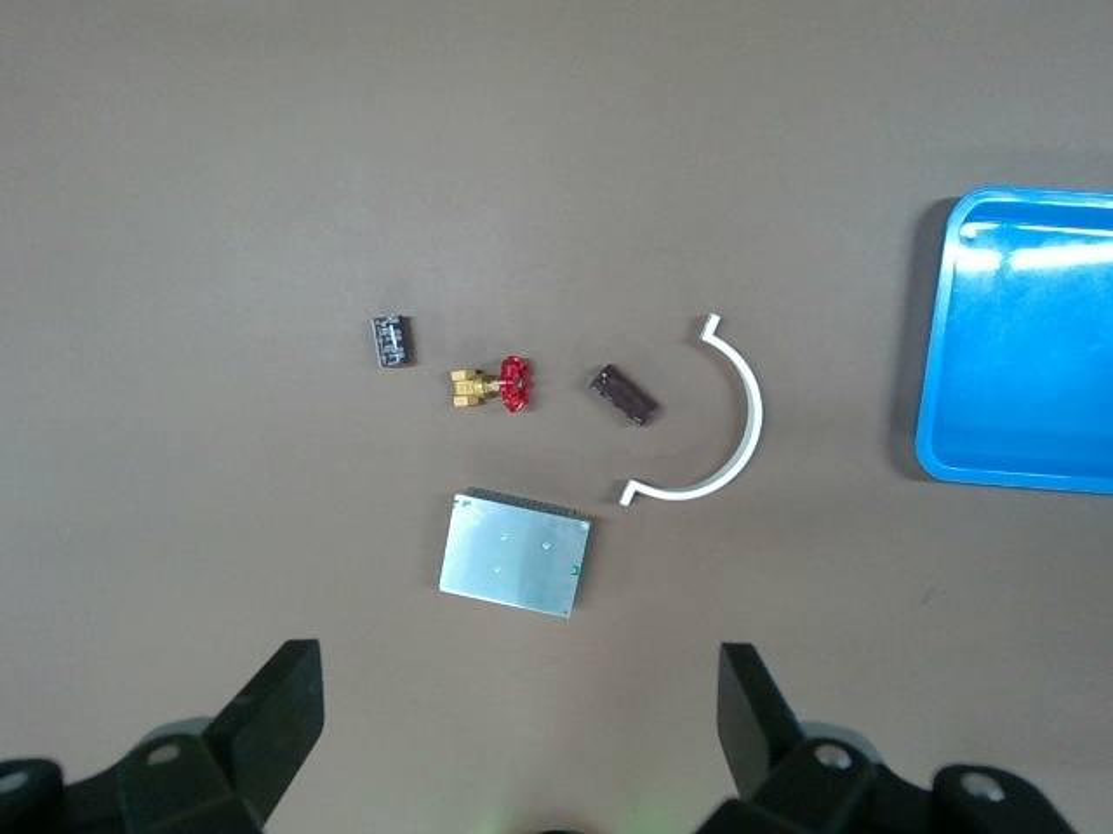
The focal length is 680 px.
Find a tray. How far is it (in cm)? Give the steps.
Location: (1018, 377)
Edge pixels: (1014, 188), (1014, 485)
Apparent size = 485 - 188 = 297 px
Actual size ≈ 26.6 cm
Distance from the camera = focal length · actual size / apparent size = 680 · 26.6 / 297 = 60.9 cm
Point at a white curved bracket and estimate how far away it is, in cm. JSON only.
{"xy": [755, 412], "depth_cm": 62.5}
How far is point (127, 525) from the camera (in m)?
0.694
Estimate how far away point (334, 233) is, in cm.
64.5
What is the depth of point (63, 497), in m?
0.693
